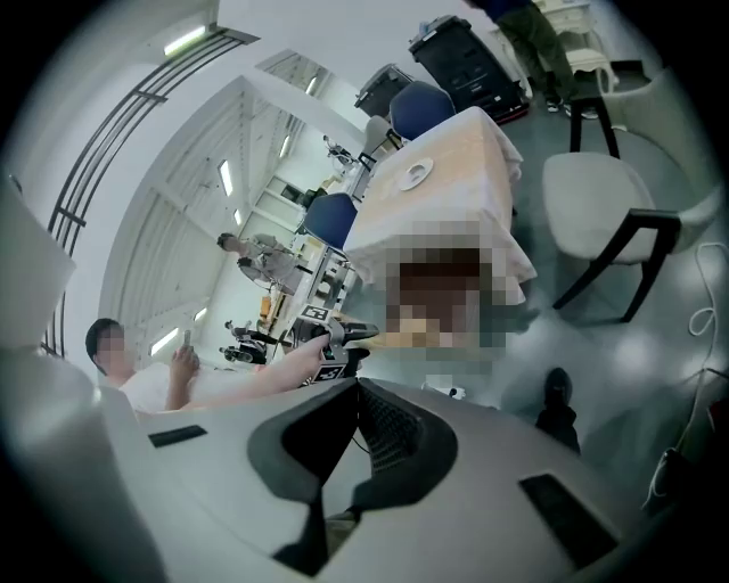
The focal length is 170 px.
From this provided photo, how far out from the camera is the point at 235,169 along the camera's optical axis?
111.35 inches

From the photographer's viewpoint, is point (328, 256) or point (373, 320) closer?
point (373, 320)

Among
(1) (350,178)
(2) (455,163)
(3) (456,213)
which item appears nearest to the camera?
(3) (456,213)

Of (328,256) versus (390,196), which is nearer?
(390,196)

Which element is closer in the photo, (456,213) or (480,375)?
(456,213)

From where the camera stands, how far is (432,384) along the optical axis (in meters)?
0.84

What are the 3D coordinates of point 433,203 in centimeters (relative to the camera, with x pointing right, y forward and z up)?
(20.2, 41.3, 25.0)

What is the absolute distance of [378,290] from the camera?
1.55 metres

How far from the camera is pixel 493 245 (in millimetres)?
335

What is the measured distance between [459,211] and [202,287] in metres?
5.81

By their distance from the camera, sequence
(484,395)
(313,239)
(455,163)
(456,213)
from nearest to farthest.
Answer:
(456,213) → (455,163) → (484,395) → (313,239)

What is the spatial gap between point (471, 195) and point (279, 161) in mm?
6833

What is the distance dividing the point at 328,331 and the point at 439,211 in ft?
1.28

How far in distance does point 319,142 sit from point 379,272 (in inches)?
248.80

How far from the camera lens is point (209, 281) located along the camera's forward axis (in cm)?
419.5

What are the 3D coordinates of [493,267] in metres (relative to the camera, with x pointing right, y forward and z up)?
(0.366, 0.393, 0.077)

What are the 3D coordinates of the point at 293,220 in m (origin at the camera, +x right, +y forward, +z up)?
(-2.225, 5.365, 2.553)

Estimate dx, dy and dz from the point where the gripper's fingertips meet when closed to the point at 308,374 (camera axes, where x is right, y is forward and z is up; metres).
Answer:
(-0.083, 0.176, -0.087)

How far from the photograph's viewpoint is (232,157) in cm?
246.1

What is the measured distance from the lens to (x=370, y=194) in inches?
31.50

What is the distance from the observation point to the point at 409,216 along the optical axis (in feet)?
1.57

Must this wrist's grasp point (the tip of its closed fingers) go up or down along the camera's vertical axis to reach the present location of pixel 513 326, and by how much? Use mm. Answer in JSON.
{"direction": "down", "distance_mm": 91}

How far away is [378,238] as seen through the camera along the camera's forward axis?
22.46 inches

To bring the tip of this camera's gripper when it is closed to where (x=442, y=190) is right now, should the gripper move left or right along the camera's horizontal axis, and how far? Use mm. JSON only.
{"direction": "right", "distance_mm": 236}

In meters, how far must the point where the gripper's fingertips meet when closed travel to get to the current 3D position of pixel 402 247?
0.51

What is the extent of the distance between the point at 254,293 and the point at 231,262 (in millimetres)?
1201

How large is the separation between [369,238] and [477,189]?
1.288ft
